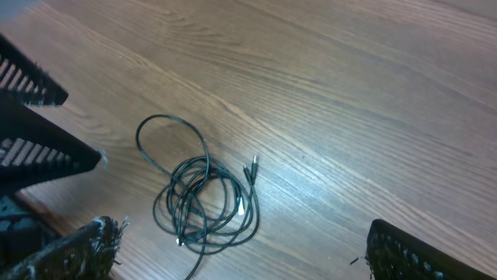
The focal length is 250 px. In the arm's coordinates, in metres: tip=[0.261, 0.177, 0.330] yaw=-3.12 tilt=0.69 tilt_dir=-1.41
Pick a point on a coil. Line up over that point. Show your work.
Coil: pixel (203, 204)
Where the gripper would land: (270, 210)
Gap right in the image ~ -0.115 m
Gap up in the image ~ 0.008 m
Image right, in the arm's axes = (cos(yaw), sin(yaw)) = (cos(-3.12), sin(-3.12)) = (-1.000, -0.022)
Image up, in the arm's axes = (-sin(yaw), cos(yaw)) = (0.022, -1.000)
Move = gap right * image right + gap up * image up = -0.115 * (-1.000, -0.022) + 0.008 * (0.022, -1.000) = (0.115, -0.005) m
New position = tip + move = (0.261, 0.177) + (0.115, -0.005) = (0.376, 0.172) m
Length of the move = sqrt(0.115**2 + (-0.005)**2) = 0.115 m
Lined up to begin with (within 0.02 m)? 0.115 >= 0.02, so no
